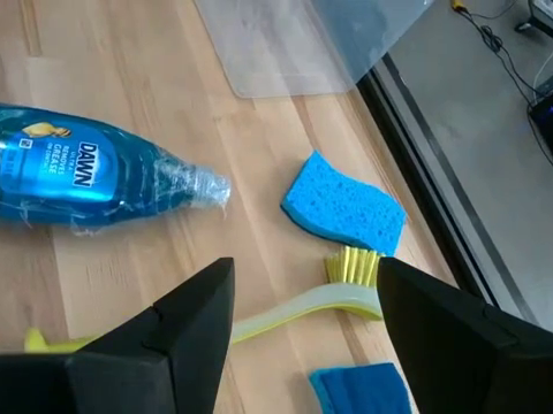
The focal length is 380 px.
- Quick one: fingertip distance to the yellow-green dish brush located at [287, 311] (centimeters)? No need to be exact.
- It measures 16 centimeters.
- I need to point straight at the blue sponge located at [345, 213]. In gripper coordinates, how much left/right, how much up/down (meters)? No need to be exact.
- The sideways and vertical offset from the gripper's axis to the blue sponge located at [345, 213] is 0.05 meters right and 0.06 meters down.
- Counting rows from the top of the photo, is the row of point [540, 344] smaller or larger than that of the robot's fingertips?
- The row number is larger for point [540, 344].
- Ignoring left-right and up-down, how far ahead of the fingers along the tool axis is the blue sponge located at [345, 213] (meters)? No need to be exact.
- Roughly 0.20 meters ahead of the tips.
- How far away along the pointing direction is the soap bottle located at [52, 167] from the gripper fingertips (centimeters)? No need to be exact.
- 11 centimeters ahead.
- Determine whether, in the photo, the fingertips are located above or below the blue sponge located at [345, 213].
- In the photo, the fingertips are below the blue sponge located at [345, 213].
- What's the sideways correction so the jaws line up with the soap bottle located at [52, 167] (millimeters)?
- Roughly 141 millimeters left for the soap bottle located at [52, 167].
